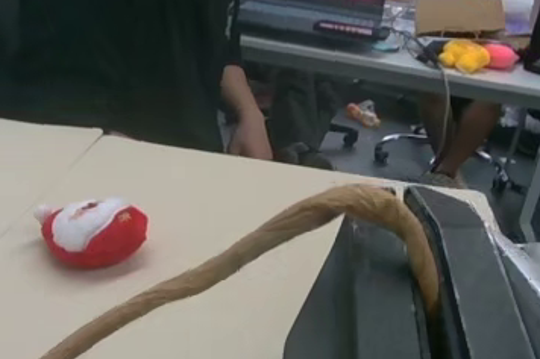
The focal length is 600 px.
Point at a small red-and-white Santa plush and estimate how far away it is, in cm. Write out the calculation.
Position in the image: (90, 235)
Opposite edges: (46, 240), (145, 228)
Span in pixels = sqrt((145 - 46)**2 + (240 - 228)**2) = 100 px
True span ~ 7.7 cm
Distance from the camera = focal length * true span / span in pixels = 600 * 7.7 / 100 = 46.2 cm
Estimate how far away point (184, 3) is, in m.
0.875
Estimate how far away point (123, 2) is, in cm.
82.0
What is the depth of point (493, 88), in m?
1.072
